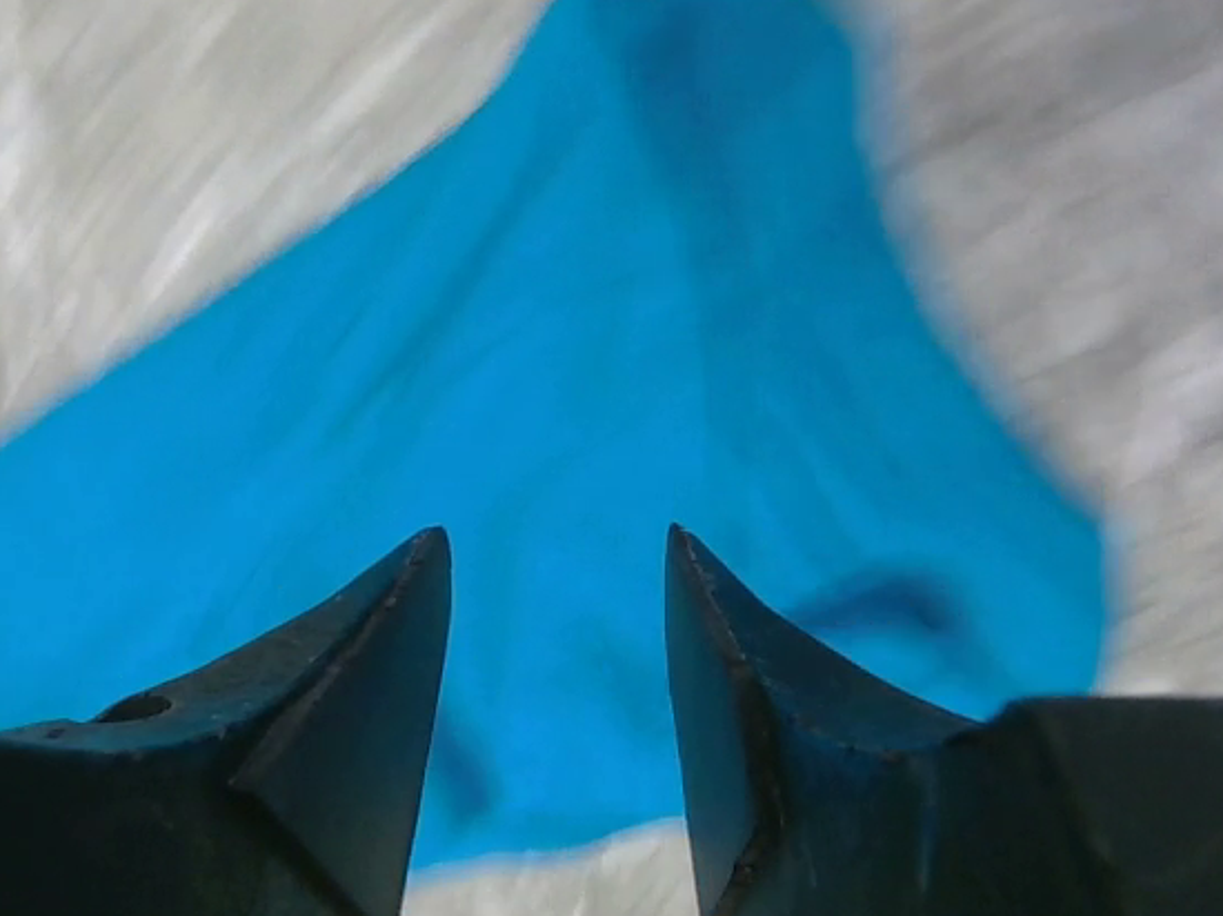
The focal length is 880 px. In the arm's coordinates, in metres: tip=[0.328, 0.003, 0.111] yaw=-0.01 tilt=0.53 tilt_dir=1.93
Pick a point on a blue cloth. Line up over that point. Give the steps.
Blue cloth: pixel (623, 314)
Going straight down, the gripper lands at: (646, 374)
Gap right in the picture ≈ -0.006 m
Gap up in the picture ≈ 0.017 m
Picture right, in the arm's axes = (cos(yaw), sin(yaw)) = (cos(-0.01), sin(-0.01)) = (1.000, -0.010)
Picture up, in the arm's axes = (-sin(yaw), cos(yaw)) = (0.010, 1.000)
Move = gap right × picture right + gap up × picture up = -0.006 × (1.000, -0.010) + 0.017 × (0.010, 1.000) = (-0.006, 0.017) m
Goal = tip + move = (0.328, 0.003) + (-0.006, 0.017) = (0.322, 0.020) m
Distance to move = √((-0.006)² + 0.017²) = 0.018 m
Lined up to begin with (within 0.02 m)? 0.018 < 0.02, so yes
